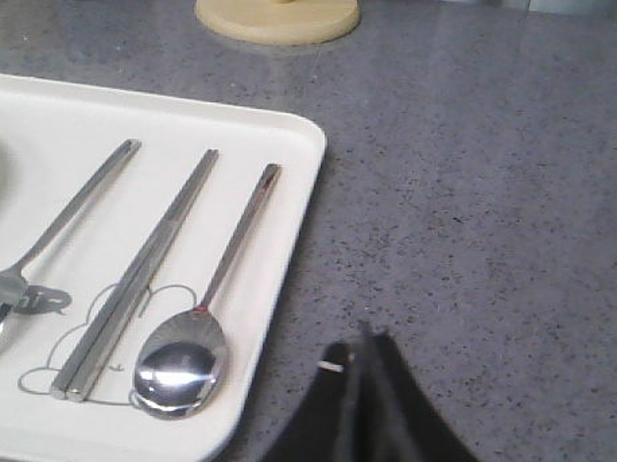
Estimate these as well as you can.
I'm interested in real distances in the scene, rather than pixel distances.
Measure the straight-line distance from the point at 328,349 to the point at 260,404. 39 millimetres
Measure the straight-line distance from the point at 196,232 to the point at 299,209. 58 millimetres
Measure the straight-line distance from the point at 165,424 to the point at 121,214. 142 millimetres
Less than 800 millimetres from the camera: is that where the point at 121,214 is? Yes
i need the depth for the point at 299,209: 371 millimetres
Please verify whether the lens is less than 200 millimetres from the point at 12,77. No
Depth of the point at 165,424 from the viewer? 276 millimetres
